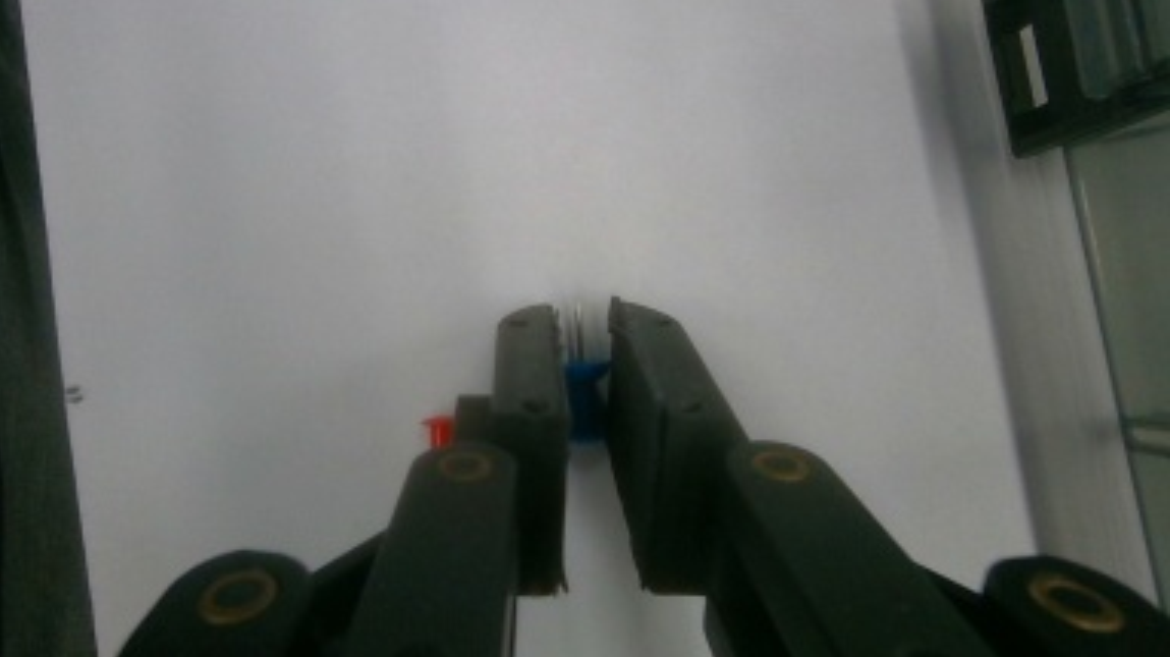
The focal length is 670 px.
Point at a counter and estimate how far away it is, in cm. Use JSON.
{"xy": [334, 178], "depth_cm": 11.5}
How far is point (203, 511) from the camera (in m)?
0.115
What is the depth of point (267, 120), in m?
0.116
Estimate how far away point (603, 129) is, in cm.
11.4
